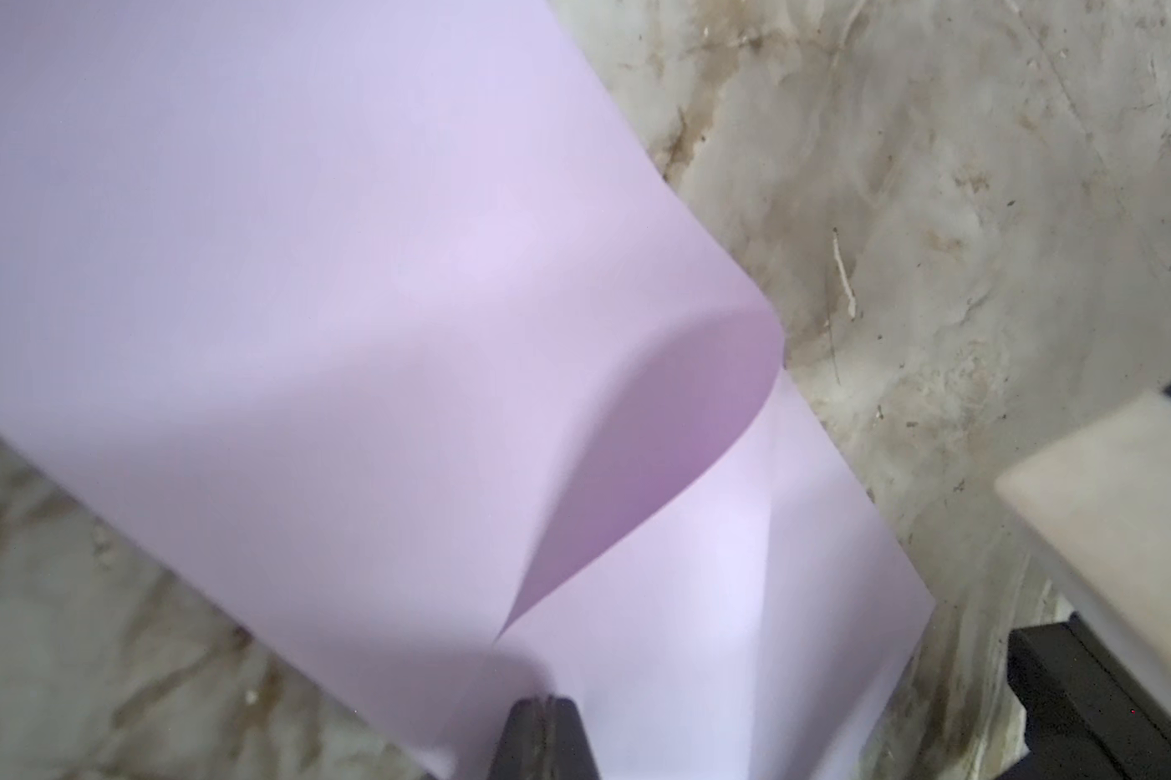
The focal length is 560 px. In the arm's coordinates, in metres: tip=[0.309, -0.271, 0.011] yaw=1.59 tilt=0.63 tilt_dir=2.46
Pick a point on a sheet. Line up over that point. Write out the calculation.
Sheet: at (191, 236)
Going straight down, the gripper lands at: (535, 735)
Offset right in the picture ≈ -0.050 m
Offset up in the picture ≈ 0.073 m
Picture right, in the arm's axes = (cos(yaw), sin(yaw)) = (cos(1.59), sin(1.59)) = (-0.019, 1.000)
Picture up, in the arm's axes = (-sin(yaw), cos(yaw)) = (-1.000, -0.019)
Move = offset right · picture right + offset up · picture up = -0.050 · (-0.019, 1.000) + 0.073 · (-1.000, -0.019) = (-0.072, -0.051) m
New position = tip + move = (0.309, -0.271) + (-0.072, -0.051) = (0.237, -0.322) m
Length of the move = √((-0.072)² + (-0.051)²) = 0.088 m
Lined up before the move (within 0.02 m)? 0.088 ≥ 0.02, so no
